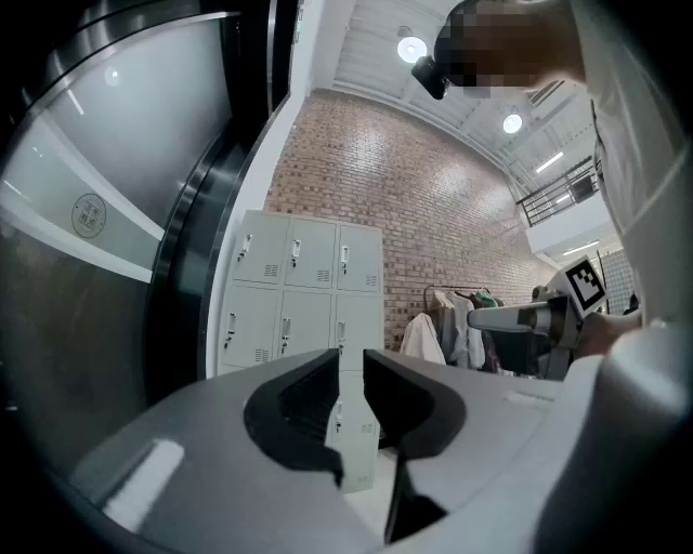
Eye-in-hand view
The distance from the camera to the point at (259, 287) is 76.0 cm.
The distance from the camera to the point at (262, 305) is 74.0 cm.
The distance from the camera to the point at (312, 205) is 144.8 cm.
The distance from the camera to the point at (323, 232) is 93.1 cm.
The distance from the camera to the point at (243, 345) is 65.4 cm.
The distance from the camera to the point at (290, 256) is 84.6 cm.
